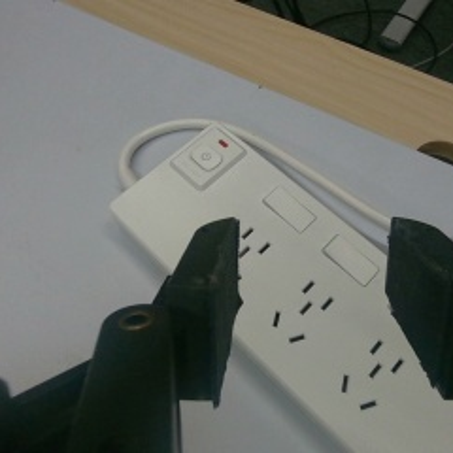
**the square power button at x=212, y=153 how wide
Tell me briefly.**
Maybe 3.7 cm.

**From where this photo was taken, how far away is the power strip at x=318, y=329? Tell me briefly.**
20.0 cm or so.

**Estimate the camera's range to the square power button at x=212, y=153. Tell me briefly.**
Somewhere near 24.3 cm.

